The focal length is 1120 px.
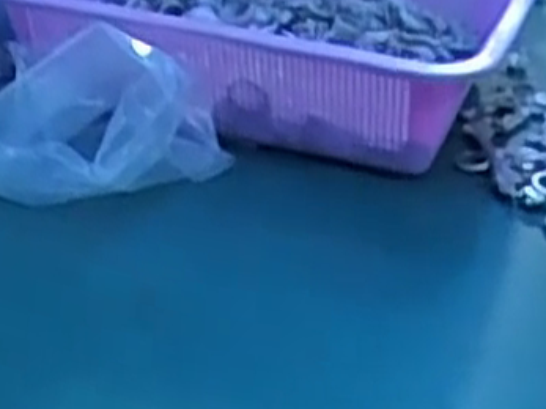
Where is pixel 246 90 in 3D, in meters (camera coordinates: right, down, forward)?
(-0.014, -0.061, 0.599)

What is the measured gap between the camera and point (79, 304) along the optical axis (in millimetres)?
516

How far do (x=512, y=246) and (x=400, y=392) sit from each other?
0.118 metres

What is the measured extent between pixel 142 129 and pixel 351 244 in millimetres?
122

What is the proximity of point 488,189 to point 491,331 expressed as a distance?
107 mm

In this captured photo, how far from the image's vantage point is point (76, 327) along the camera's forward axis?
505mm

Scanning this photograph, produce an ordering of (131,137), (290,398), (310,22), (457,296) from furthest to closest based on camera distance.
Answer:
(310,22)
(131,137)
(457,296)
(290,398)

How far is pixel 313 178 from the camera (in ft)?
2.053

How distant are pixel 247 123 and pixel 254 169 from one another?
2.6cm

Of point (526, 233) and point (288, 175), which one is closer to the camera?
point (526, 233)

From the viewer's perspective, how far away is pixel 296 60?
56.0 cm

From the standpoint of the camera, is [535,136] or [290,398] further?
[535,136]

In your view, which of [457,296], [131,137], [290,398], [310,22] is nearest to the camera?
[290,398]

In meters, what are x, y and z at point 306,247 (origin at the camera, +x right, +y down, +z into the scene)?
(0.017, 0.022, 0.568)

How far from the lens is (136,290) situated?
531mm

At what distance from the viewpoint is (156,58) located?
1.877ft

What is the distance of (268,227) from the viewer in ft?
1.897

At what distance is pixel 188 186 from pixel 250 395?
0.547 ft

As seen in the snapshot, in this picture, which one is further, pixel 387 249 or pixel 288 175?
pixel 288 175

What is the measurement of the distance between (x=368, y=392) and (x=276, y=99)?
0.625 ft

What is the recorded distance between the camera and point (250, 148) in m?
0.628

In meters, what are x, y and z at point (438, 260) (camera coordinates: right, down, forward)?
(0.080, 0.027, 0.541)

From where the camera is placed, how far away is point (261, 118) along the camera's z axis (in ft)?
2.016
